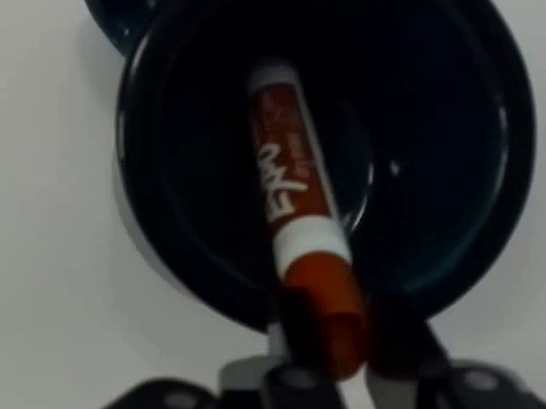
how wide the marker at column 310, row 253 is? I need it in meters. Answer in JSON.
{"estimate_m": 0.018}
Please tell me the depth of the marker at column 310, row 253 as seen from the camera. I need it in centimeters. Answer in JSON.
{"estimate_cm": 19.2}
